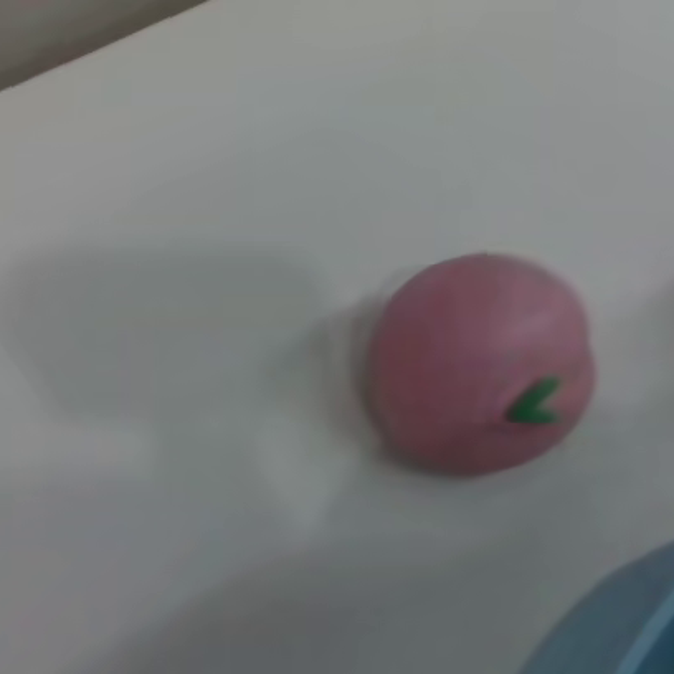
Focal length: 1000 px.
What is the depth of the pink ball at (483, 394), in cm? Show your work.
Actual size: about 6.2 cm
Endpoints: (453, 260), (500, 470)
Size in the image = sqrt((500 - 453)^2 + (470 - 260)^2) = 215 px
Depth = focal length * actual size / size in the image = 1000 * 6.2 / 215 = 28.8 cm
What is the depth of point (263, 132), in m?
0.348
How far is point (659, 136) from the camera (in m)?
0.350
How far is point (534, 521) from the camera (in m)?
0.307
